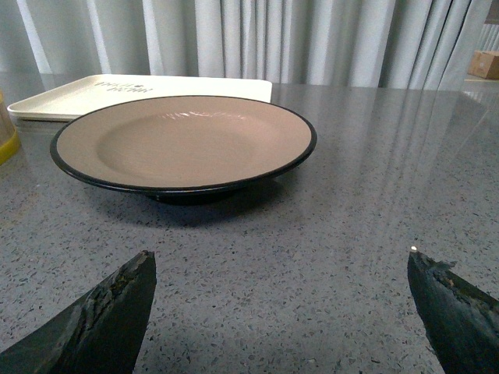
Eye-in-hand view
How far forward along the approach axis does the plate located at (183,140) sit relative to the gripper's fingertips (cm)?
23.2
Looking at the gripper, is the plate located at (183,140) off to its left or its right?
left
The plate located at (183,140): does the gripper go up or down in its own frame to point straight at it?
down
